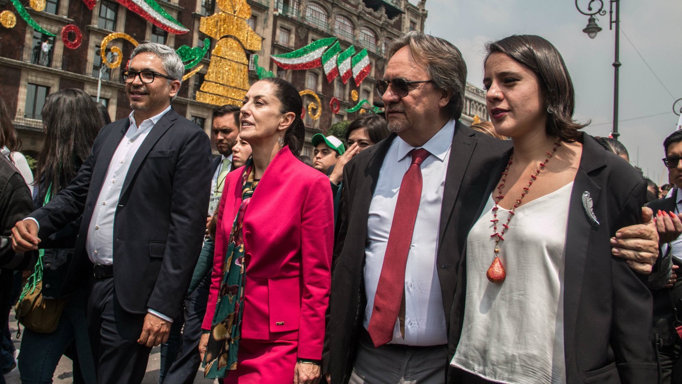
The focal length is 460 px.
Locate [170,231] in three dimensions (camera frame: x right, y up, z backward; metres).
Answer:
(-1.01, -0.23, -2.70)

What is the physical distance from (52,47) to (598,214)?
30999 millimetres

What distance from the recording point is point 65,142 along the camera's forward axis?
11.0 ft

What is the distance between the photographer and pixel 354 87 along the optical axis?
139 ft

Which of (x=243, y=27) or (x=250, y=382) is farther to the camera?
(x=243, y=27)

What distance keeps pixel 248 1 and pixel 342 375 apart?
36.0m

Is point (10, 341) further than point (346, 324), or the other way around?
point (10, 341)

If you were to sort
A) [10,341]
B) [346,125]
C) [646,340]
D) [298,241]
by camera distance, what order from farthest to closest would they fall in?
1. [346,125]
2. [10,341]
3. [298,241]
4. [646,340]

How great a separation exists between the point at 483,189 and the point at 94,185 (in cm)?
233

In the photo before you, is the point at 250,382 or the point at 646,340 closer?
the point at 646,340

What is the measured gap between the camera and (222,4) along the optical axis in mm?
15891

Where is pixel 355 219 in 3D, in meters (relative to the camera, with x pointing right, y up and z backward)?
(0.07, -0.14, -2.36)

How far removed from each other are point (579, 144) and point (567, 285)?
0.60 meters

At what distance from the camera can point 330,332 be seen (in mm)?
2285

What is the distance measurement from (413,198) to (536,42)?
0.87 metres

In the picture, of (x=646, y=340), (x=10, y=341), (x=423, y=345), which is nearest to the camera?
(x=646, y=340)

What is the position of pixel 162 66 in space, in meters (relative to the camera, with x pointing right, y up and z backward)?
(-1.19, 0.84, -3.03)

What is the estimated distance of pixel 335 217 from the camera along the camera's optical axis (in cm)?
330

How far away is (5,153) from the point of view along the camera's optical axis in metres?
3.73

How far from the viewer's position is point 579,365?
1575 mm

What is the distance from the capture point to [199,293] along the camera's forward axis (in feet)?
13.3

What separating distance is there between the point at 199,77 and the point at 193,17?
398 centimetres

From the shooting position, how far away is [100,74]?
2434 cm
